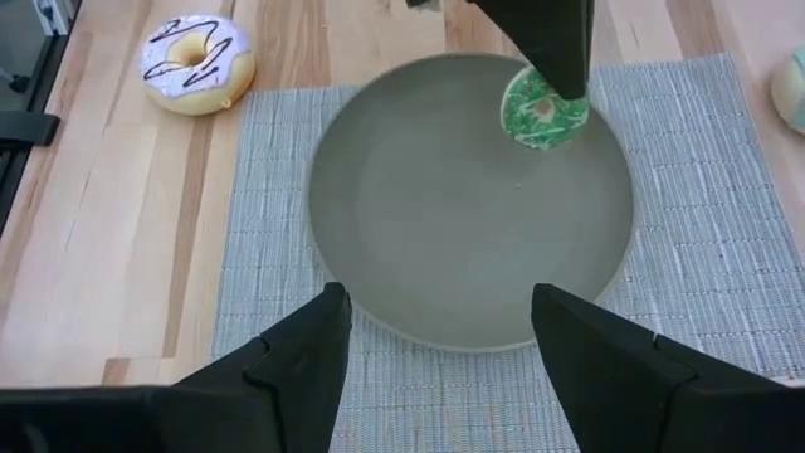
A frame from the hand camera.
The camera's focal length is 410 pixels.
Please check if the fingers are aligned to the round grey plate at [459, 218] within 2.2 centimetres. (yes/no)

no

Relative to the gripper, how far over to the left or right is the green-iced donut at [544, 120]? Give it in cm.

right: 6.8 centimetres

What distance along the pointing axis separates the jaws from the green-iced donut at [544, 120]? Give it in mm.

approx. 140 millimetres

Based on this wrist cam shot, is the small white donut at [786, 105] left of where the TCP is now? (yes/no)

no

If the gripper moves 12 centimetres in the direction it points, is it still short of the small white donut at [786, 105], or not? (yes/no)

yes

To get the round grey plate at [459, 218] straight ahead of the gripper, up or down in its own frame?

down

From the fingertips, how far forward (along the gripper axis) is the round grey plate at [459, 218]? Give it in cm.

approx. 15.2 centimetres

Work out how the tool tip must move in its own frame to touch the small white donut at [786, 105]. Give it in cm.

right: 24.4 centimetres / up: 3.9 centimetres / forward: 18.5 centimetres

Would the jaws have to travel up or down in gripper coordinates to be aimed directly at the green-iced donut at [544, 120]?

up

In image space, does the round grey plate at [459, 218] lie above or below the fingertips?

above

